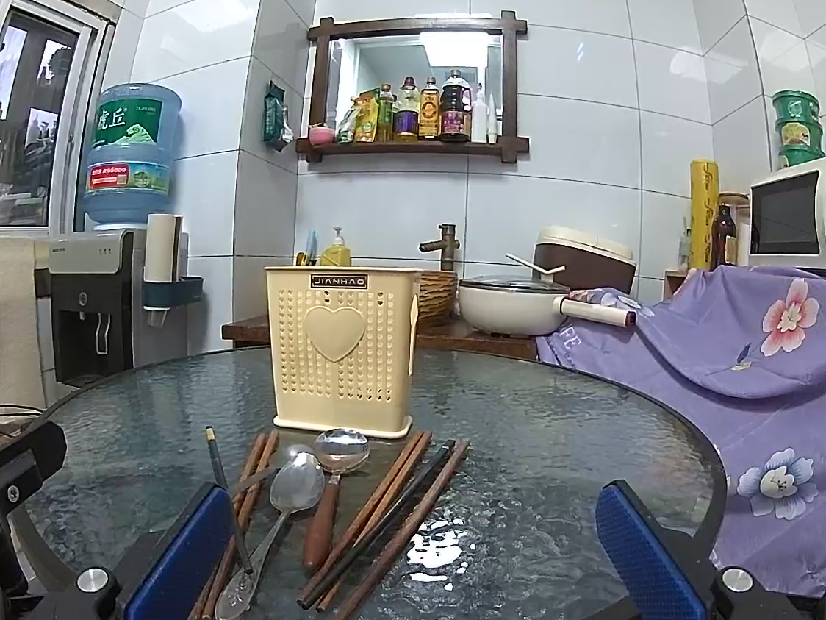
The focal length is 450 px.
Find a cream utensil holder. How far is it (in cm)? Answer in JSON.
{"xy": [340, 324], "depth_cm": 40.3}
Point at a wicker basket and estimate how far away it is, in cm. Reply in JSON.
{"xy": [439, 284], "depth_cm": 113.1}
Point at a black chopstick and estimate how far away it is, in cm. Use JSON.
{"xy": [434, 463], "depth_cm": 36.4}
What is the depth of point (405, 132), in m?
1.323
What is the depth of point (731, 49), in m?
0.949
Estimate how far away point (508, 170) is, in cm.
137.7
